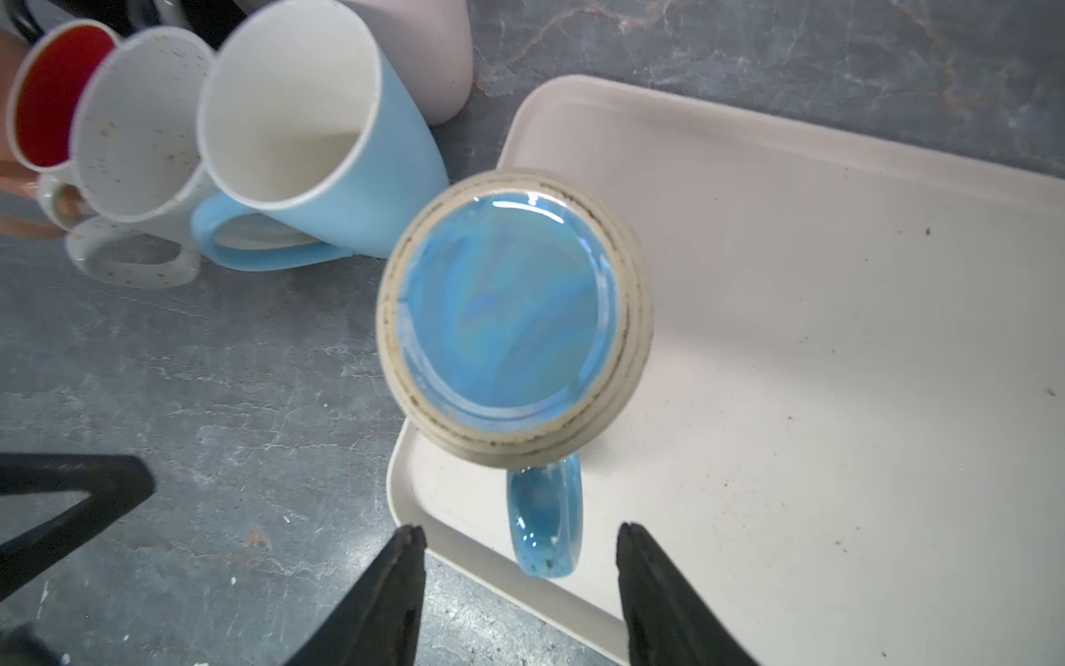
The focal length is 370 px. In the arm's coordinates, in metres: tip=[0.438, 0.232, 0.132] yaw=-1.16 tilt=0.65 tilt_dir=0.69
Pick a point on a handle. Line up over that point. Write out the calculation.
Handle: pixel (545, 495)
Going straight down, the gripper lands at: (531, 514)
Offset right in the image ≈ 0.005 m
Offset up in the image ≈ 0.006 m
Image right, in the arm's axes = (cos(yaw), sin(yaw)) = (cos(-1.16), sin(-1.16)) = (0.399, -0.917)
Image up, in the arm's axes = (-sin(yaw), cos(yaw)) = (0.917, 0.399)
Move = offset right * image right + offset up * image up = 0.005 * (0.399, -0.917) + 0.006 * (0.917, 0.399) = (0.007, -0.002) m
New position = tip + move = (0.438, 0.232) + (0.007, -0.002) = (0.445, 0.230) m
Length of the move = sqrt(0.007^2 + (-0.002)^2) = 0.007 m
Lined up before the move (within 0.02 m)? 0.007 < 0.02, so yes
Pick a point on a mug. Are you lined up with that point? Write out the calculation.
Mug: pixel (516, 317)
Going straight down, the gripper lands at: (531, 514)
Offset right in the image ≈ -0.001 m
Offset up in the image ≈ 0.055 m
Image right, in the arm's axes = (cos(yaw), sin(yaw)) = (cos(-1.16), sin(-1.16)) = (0.399, -0.917)
Image up, in the arm's axes = (-sin(yaw), cos(yaw)) = (0.917, 0.399)
Move = offset right * image right + offset up * image up = -0.001 * (0.399, -0.917) + 0.055 * (0.917, 0.399) = (0.050, 0.023) m
New position = tip + move = (0.438, 0.232) + (0.050, 0.023) = (0.488, 0.255) m
Length of the move = sqrt(0.050^2 + 0.023^2) = 0.055 m
Lined up (within 0.02 m)? 0.055 >= 0.02, so no
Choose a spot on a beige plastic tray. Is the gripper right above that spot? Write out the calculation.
Beige plastic tray: pixel (830, 452)
Going straight down, the gripper lands at: (531, 514)
Offset right in the image ≈ 0.133 m
Offset up in the image ≈ 0.008 m
Image right, in the arm's axes = (cos(yaw), sin(yaw)) = (cos(-1.16), sin(-1.16)) = (0.399, -0.917)
Image up, in the arm's axes = (-sin(yaw), cos(yaw)) = (0.917, 0.399)
Move = offset right * image right + offset up * image up = 0.133 * (0.399, -0.917) + 0.008 * (0.917, 0.399) = (0.060, -0.119) m
New position = tip + move = (0.438, 0.232) + (0.060, -0.119) = (0.498, 0.113) m
Length of the move = sqrt(0.060^2 + (-0.119)^2) = 0.133 m
Lined up (within 0.02 m)? 0.133 >= 0.02, so no
